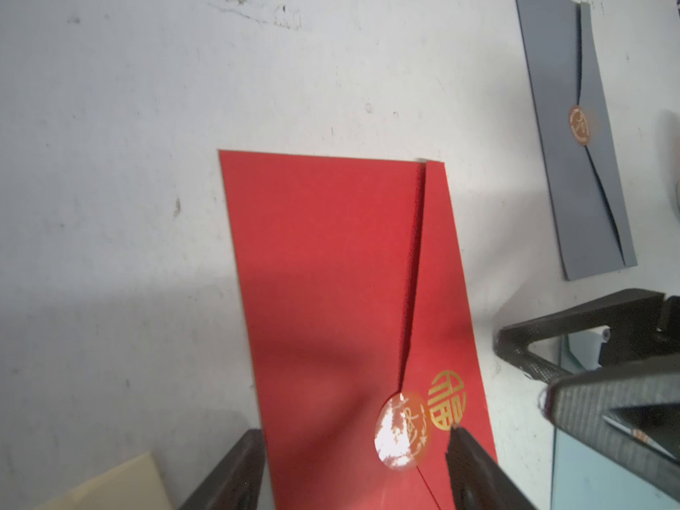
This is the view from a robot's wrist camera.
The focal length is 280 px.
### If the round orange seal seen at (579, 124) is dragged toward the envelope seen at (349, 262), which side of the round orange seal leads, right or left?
Left

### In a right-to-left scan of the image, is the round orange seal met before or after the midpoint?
Before

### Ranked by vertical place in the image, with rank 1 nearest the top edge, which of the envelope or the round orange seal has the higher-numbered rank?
The envelope

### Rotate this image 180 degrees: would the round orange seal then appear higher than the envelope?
No

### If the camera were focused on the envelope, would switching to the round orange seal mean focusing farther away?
Yes

